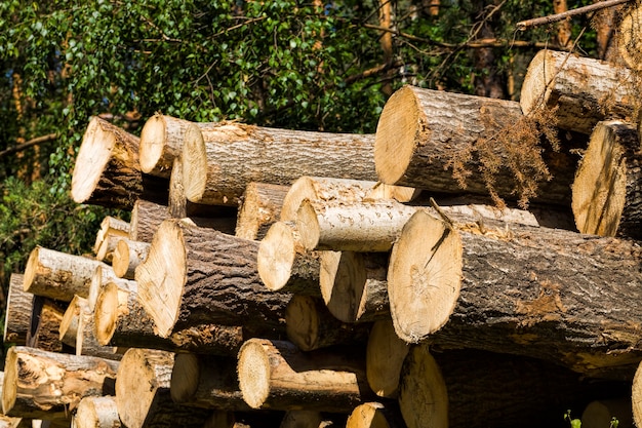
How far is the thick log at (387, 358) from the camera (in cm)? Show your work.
Endpoints: (390, 318), (371, 389)
True size: about 36.0 cm
Apparent size = sqrt((390 - 371)^2 + (389 - 318)^2) = 73 px
Focal length: about 2030 px
Depth = focal length * true size / apparent size = 2030 * 36.0 / 73 = 1001.1 cm
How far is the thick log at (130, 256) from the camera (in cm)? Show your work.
Endpoints: (134, 241), (121, 278)
True size: about 23.5 cm
Apparent size = sqrt((134 - 121)^2 + (278 - 241)^2) = 39 px
Depth = focal length * true size / apparent size = 2030 * 23.5 / 39 = 1223.2 cm
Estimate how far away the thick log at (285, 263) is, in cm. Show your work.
Endpoints: (289, 222), (289, 292)
True size: about 32.6 cm
Apparent size = 292 - 222 = 70 px
Depth = focal length * true size / apparent size = 2030 * 32.6 / 70 = 945.4 cm
